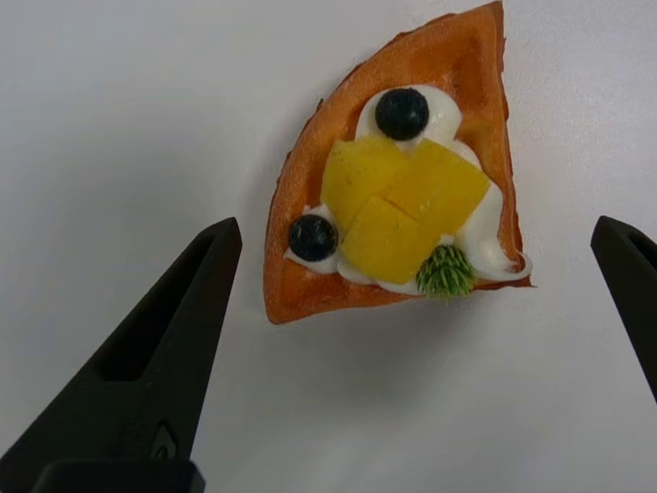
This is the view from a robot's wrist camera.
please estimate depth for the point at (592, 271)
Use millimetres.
160 mm.
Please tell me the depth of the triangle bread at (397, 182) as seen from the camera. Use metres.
I'd say 0.113 m.
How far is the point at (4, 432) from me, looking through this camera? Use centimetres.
About 19.9 cm.
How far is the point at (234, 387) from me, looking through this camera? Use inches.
Roughly 7.3 in.
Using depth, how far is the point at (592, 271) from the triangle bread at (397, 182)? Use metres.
Roughly 0.096 m.
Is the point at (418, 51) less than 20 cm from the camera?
Yes
